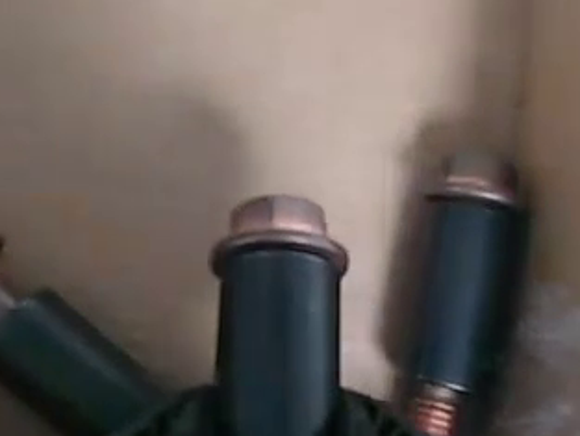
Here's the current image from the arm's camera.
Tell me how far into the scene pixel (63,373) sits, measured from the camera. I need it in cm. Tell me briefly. 14.4 cm from the camera.
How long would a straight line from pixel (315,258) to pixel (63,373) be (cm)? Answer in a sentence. They're about 5.3 cm apart.
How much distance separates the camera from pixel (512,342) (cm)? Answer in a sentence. It's about 15.7 cm away.
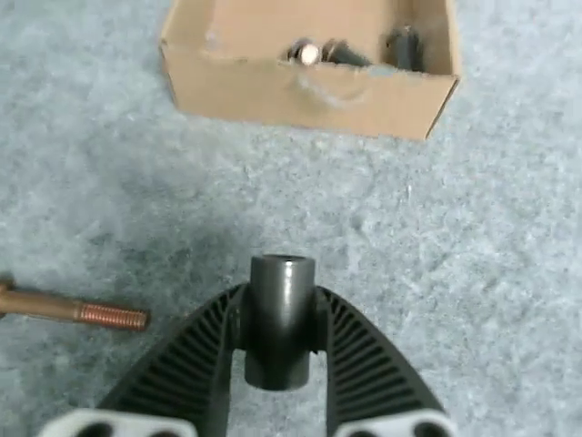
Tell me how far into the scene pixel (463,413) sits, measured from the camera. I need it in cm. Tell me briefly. 17.9 cm from the camera.
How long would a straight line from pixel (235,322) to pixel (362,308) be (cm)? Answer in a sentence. They're about 9.9 cm apart.
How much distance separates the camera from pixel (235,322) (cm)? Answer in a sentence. It's about 11.1 cm away.
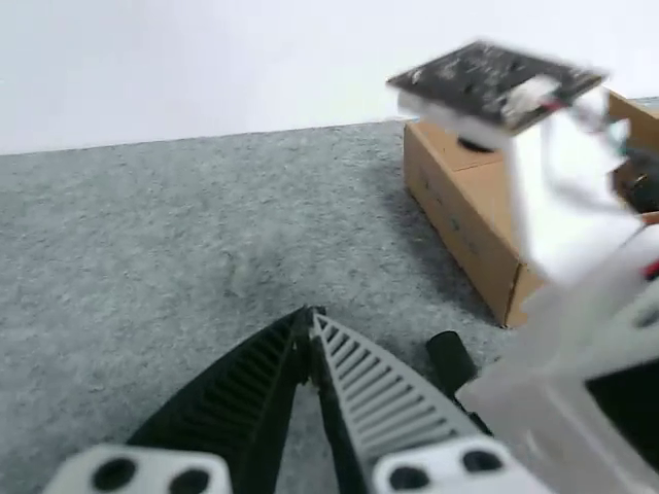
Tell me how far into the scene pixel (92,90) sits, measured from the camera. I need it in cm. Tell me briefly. 43.3 cm from the camera.
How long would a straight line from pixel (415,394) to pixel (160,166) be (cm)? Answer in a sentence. They're about 38.0 cm apart.
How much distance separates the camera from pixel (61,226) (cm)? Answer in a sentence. It's about 36.2 cm away.
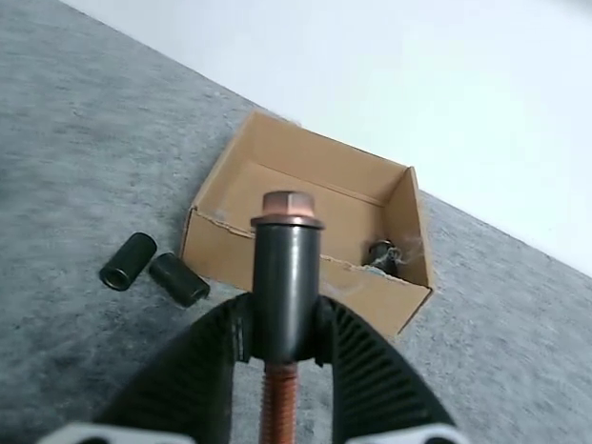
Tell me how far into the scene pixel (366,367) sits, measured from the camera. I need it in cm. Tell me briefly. 9.5 cm from the camera.
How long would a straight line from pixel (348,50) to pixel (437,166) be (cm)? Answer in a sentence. They're about 14.8 cm apart.
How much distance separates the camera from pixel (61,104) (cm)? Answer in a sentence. It's about 37.1 cm away.
